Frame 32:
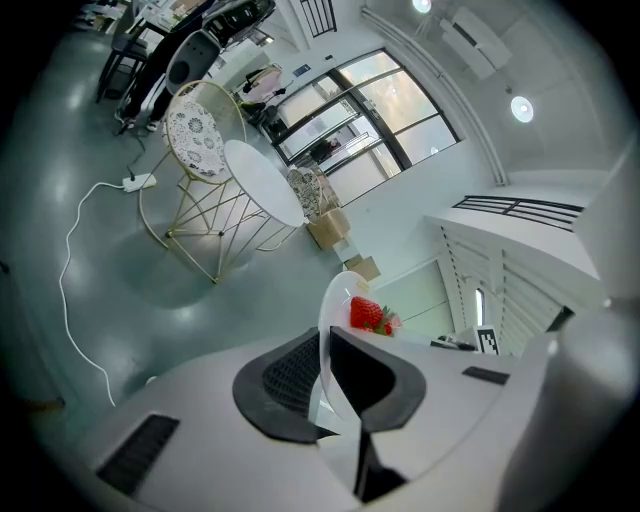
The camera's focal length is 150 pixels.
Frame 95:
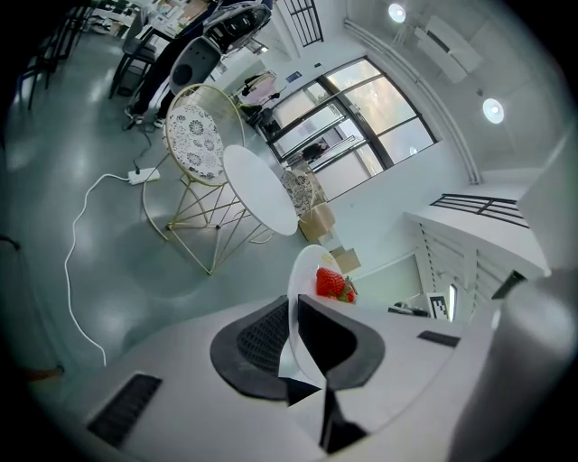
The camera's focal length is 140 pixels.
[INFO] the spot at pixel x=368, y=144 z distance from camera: 3.13 m
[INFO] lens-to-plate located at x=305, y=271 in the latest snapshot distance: 0.13 m
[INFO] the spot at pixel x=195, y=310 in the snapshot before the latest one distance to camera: 0.64 m
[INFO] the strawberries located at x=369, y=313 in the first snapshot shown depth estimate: 0.14 m
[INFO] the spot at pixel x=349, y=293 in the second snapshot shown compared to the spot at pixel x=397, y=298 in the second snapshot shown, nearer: the spot at pixel x=349, y=293 in the second snapshot shown
